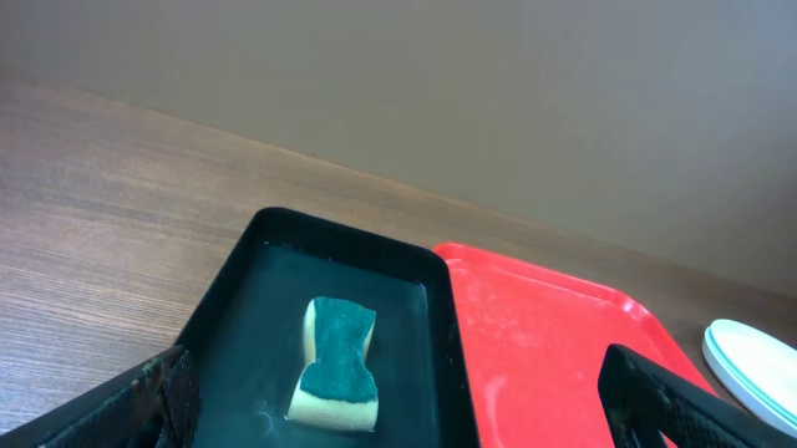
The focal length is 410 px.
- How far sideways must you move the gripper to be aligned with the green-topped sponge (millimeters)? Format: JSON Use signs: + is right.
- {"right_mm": -39}
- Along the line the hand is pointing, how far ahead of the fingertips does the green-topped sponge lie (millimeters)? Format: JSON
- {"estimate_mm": 100}
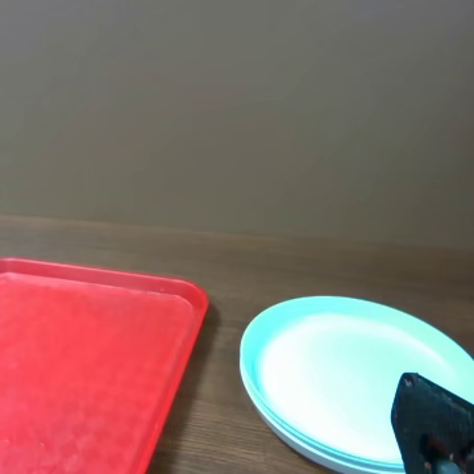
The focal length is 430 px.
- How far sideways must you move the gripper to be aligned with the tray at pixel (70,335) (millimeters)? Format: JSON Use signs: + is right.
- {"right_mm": -115}
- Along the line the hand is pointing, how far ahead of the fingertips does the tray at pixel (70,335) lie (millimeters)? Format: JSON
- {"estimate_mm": 260}
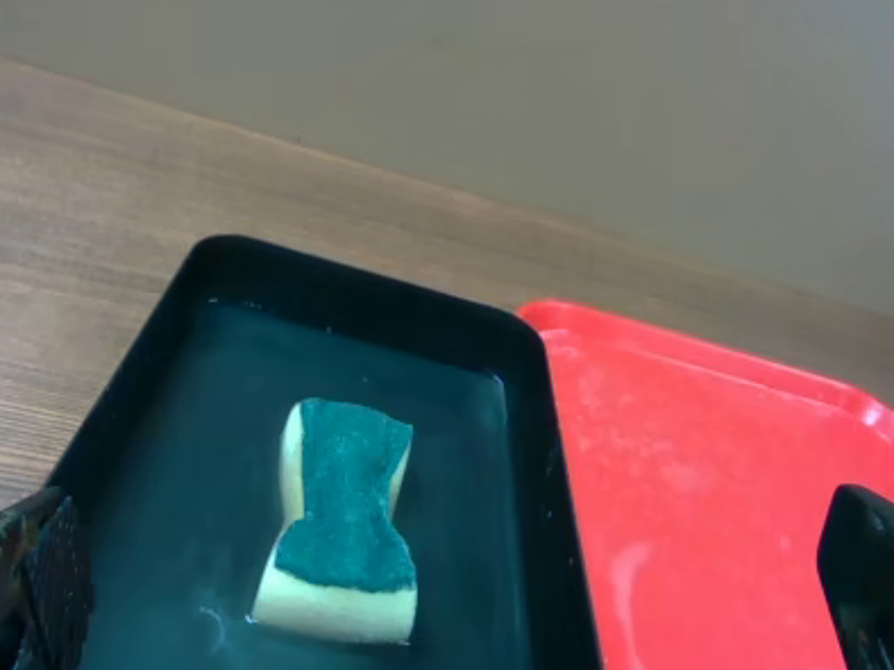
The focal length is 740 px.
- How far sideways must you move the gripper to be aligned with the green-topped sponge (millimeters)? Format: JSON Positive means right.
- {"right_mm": -37}
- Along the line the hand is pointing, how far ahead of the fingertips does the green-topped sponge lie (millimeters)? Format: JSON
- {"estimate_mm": 101}
